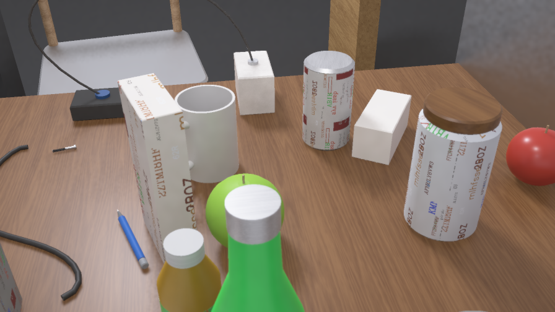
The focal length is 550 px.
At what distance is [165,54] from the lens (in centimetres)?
160.9

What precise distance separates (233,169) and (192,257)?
30.5 cm

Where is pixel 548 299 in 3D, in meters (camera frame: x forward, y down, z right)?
(0.531, 0.139, 0.262)

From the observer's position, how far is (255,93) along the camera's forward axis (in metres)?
0.814

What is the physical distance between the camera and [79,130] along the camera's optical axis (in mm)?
800

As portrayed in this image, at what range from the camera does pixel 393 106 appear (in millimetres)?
749

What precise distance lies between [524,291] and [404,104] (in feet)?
0.996

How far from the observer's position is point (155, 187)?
0.509 meters

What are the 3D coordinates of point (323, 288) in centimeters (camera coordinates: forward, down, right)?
(54.5, 13.2, 4.5)

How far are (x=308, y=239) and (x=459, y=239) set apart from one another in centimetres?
16.4

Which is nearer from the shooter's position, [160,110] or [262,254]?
[262,254]

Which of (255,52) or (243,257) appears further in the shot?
(255,52)

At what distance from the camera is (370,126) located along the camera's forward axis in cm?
70.4

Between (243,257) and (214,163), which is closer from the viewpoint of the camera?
(243,257)

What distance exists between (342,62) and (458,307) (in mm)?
328

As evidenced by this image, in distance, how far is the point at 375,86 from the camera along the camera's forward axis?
90.9 cm

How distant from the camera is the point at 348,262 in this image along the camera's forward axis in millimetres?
574
